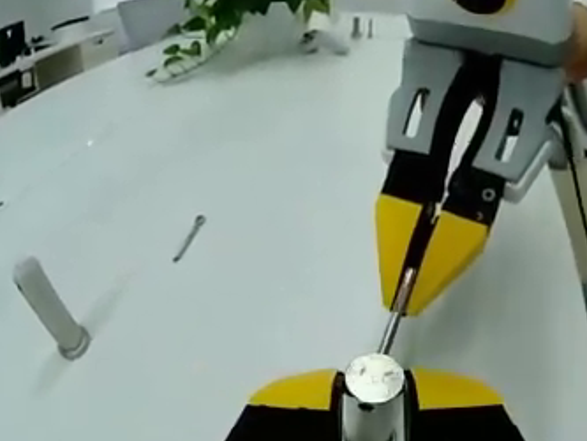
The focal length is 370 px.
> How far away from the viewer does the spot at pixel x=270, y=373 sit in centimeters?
18.7
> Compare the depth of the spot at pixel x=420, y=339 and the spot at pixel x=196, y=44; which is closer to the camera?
spot at pixel x=420, y=339
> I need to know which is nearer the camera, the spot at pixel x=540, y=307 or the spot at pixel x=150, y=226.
spot at pixel x=540, y=307
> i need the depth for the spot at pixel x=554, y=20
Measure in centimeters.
10.4
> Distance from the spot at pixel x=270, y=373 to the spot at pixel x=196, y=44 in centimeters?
65.8
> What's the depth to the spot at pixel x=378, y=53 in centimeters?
80.6
